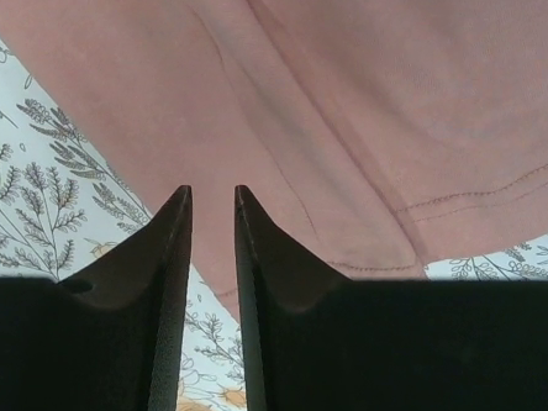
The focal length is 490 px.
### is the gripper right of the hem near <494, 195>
no

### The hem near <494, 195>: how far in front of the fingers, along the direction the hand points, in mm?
20 millimetres

